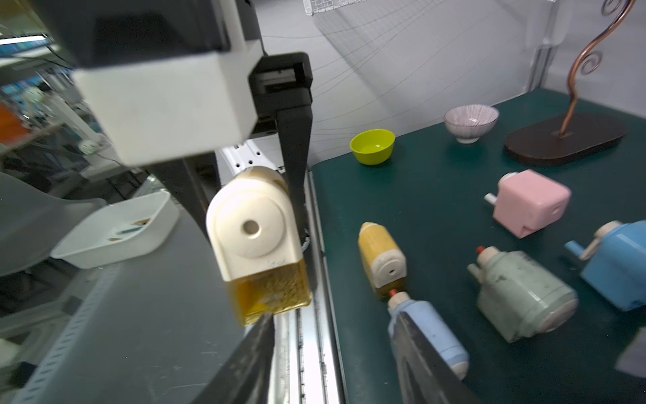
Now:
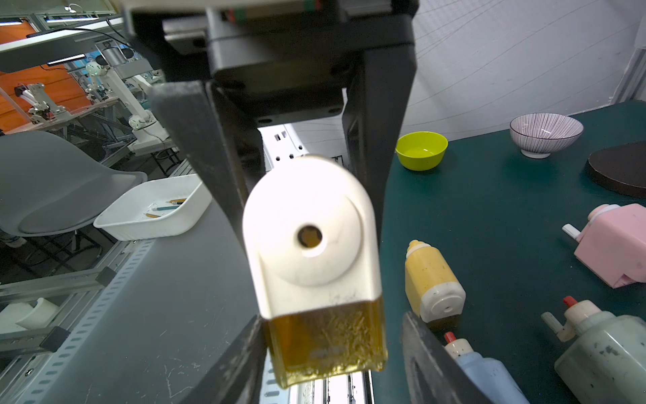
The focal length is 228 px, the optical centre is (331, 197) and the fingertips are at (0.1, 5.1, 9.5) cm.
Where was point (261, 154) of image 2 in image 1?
[216, 168]
